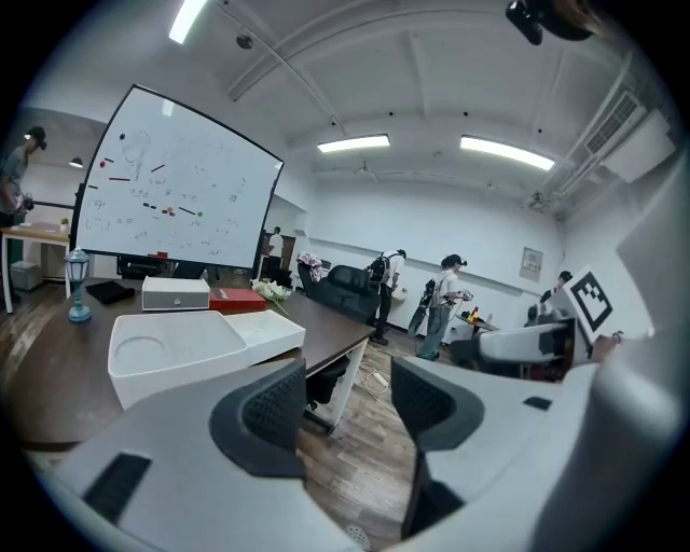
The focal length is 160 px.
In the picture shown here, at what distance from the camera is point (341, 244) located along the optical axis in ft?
11.808

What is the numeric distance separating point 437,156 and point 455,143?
1.487 feet

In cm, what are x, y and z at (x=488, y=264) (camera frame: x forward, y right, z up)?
(230.7, 247.7, 20.7)

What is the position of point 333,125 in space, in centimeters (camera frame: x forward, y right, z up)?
(231.1, -24.2, 274.0)

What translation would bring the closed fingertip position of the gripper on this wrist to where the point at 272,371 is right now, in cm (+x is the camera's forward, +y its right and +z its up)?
(-3.8, -4.6, 0.5)

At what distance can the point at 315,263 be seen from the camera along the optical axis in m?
1.943

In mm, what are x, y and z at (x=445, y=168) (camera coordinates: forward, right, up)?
(2369, 1796, 1965)

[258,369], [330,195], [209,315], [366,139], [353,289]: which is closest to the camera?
[258,369]

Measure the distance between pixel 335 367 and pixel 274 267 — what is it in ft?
12.687

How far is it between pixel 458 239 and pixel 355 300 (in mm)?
2593

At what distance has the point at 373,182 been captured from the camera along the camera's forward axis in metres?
3.311

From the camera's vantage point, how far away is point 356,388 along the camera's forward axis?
50.34 inches

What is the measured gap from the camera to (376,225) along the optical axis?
3237 millimetres

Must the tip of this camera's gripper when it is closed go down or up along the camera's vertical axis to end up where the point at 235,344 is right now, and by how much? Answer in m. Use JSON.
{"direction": "down", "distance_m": 0.091}

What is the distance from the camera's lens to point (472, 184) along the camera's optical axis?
2.315m

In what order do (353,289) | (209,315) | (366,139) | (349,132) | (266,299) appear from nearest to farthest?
(209,315) → (266,299) → (353,289) → (366,139) → (349,132)

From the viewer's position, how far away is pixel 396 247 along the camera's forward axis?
3.048 metres

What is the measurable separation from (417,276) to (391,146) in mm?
2455

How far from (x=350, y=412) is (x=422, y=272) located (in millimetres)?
2583

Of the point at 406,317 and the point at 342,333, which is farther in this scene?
the point at 406,317

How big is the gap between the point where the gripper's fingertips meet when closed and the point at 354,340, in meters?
0.573

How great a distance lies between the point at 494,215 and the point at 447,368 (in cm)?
362.6

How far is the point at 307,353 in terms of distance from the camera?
1.533 feet

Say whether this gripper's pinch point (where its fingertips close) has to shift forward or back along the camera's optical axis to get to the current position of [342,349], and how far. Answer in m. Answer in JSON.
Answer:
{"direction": "forward", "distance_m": 0.433}

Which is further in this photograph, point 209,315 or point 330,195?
point 330,195

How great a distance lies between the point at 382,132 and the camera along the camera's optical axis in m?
2.122

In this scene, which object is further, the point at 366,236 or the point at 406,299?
the point at 366,236
